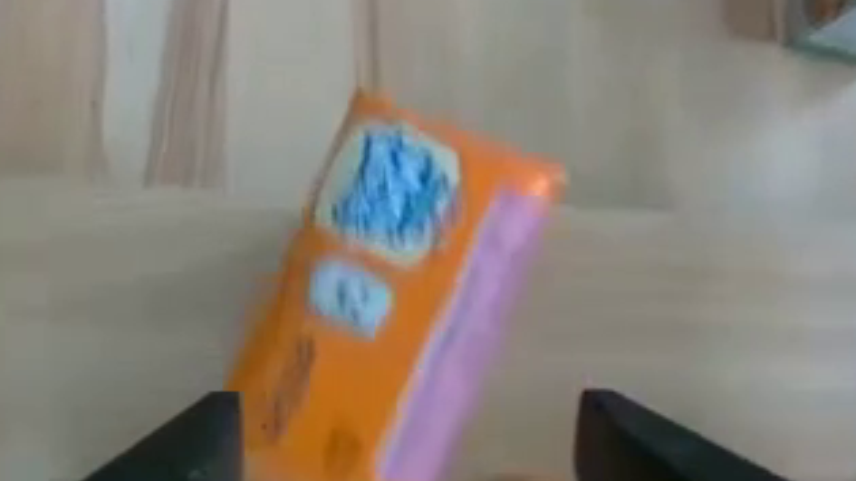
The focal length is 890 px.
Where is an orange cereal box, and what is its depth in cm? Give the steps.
Pixel: (362, 365)
Endpoints: (285, 275), (490, 360)
Apparent size = √((490 - 285)² + (360 - 275)²) = 222 px
True size ≈ 3.8 cm
Distance from the camera = focal length × true size / apparent size = 890 × 3.8 / 222 = 15.2 cm
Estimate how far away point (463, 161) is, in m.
0.154
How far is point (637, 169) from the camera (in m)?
0.339
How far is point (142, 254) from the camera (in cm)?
26.7
